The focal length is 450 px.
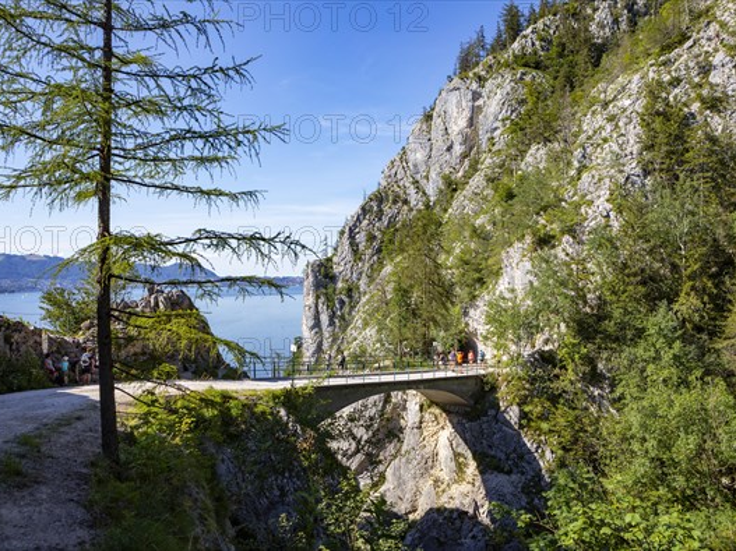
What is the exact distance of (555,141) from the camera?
54979 mm

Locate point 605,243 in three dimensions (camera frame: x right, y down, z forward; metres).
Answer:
(16.80, -2.26, 31.35)

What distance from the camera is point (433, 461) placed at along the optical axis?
28.8 m

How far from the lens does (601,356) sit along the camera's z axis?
27.7m

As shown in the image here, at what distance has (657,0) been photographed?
64207 millimetres

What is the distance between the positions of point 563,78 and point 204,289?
70.9 metres

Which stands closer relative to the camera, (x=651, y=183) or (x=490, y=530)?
(x=490, y=530)

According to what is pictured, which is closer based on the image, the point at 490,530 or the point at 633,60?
the point at 490,530

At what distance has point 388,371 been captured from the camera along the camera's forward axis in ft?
86.5

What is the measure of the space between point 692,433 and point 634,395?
4964 millimetres

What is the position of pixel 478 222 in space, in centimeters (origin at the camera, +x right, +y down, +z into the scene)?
(1399, -670, 5633)

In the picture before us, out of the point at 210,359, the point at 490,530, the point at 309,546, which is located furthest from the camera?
the point at 490,530

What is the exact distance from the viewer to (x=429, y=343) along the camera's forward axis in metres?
36.2

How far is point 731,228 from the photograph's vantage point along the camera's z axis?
2997cm

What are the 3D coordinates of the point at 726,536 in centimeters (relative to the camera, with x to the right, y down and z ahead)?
(1125, 818, 1384)

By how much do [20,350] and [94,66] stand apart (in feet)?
43.2

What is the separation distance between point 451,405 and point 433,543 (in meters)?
7.83

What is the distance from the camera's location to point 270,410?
13881 millimetres

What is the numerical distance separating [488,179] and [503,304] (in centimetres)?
3268

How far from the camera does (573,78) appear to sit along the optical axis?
6600 cm

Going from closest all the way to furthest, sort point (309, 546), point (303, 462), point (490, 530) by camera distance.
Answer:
point (309, 546) → point (303, 462) → point (490, 530)

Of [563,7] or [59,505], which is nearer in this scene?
[59,505]

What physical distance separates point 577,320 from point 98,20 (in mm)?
29081
